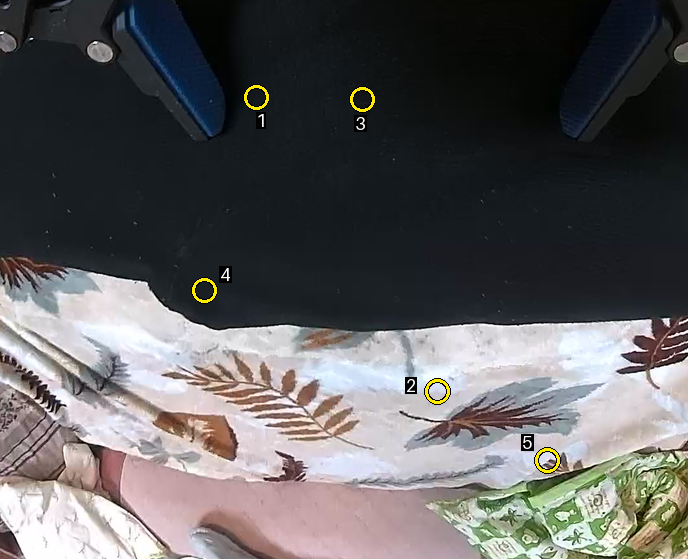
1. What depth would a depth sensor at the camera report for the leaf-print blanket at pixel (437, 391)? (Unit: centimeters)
Maybe 24.7cm.
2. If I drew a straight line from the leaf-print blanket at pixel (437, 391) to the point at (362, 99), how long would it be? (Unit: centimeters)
Approximately 19.8cm.
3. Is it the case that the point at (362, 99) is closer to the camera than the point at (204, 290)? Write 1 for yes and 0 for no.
1
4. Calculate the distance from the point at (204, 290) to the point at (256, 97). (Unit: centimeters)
My estimate is 8.9cm.
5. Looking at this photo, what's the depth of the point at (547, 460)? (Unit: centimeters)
Approximately 33.8cm.
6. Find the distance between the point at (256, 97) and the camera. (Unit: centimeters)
10.5cm.
